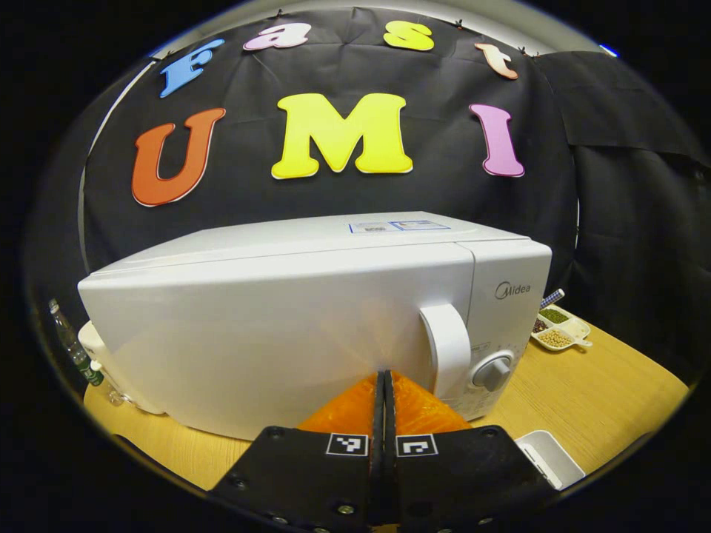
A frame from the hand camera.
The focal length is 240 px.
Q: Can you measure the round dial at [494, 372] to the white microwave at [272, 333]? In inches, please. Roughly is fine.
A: 6 inches
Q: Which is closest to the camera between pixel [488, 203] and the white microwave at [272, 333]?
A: The white microwave at [272, 333].
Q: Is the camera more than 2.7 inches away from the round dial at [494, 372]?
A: yes
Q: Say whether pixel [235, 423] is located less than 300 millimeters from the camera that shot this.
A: yes
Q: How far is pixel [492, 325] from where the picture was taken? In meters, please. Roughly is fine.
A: About 0.13 meters.
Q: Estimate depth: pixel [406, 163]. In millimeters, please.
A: Maybe 537 millimeters.
